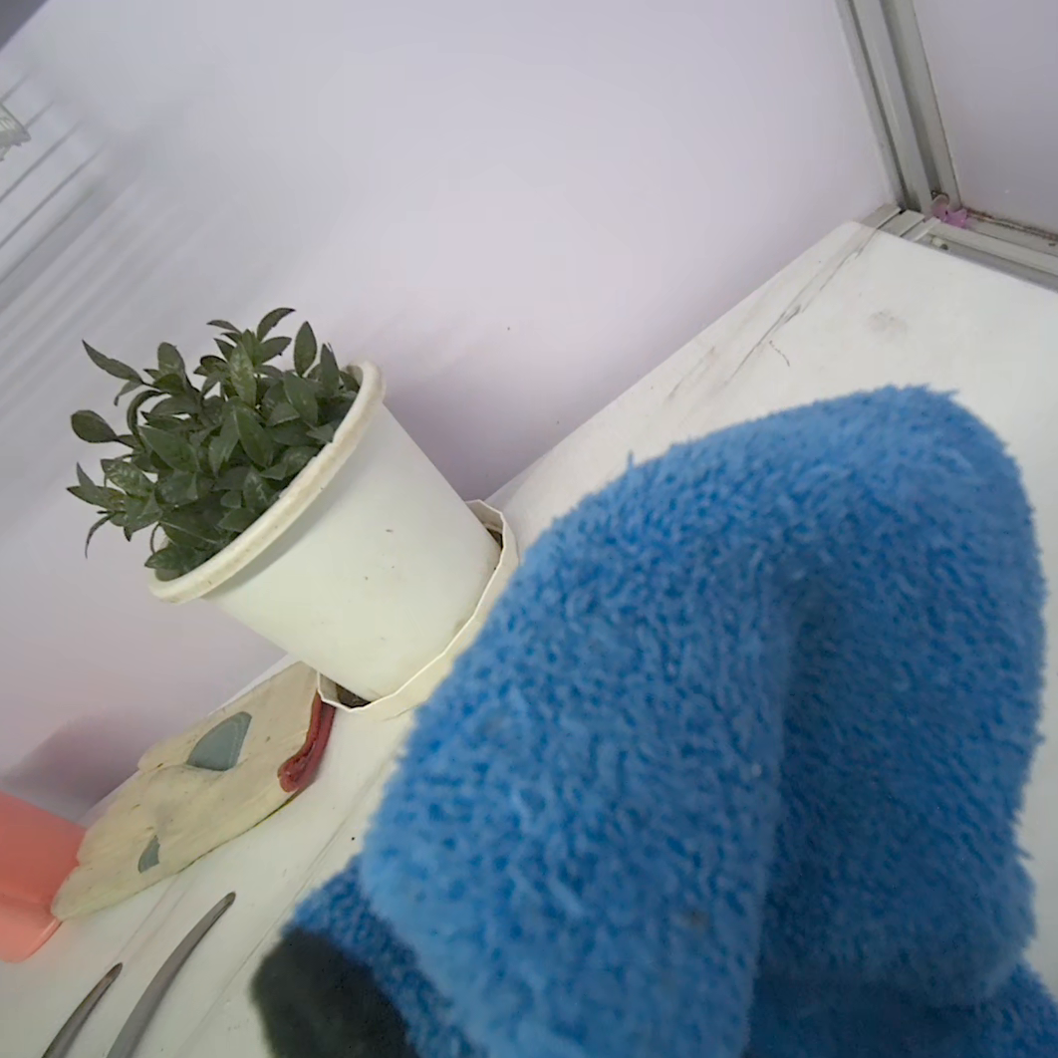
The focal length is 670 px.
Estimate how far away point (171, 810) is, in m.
0.46
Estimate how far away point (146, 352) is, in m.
0.45
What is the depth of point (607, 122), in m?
0.44
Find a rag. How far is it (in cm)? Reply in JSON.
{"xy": [708, 724], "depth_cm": 6.5}
